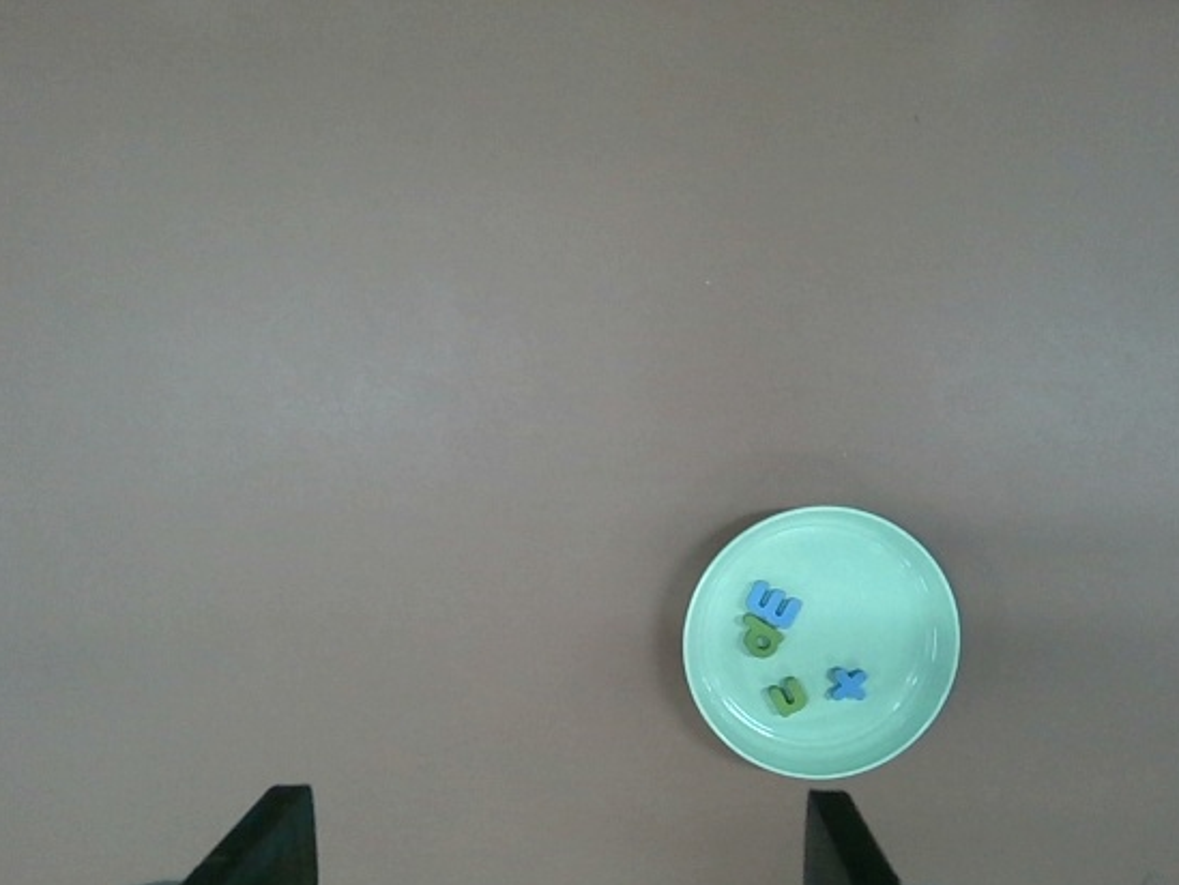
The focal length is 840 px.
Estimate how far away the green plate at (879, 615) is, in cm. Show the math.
Physical size ~ 19.8 cm
Edges: (683, 643), (958, 643)
Size in the image = 958 - 683 = 275 px
Depth = focal length * physical size / size in the image = 840 * 19.8 / 275 = 60.5 cm
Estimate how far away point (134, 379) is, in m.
0.606
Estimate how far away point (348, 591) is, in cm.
62.1
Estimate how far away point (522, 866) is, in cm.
64.0
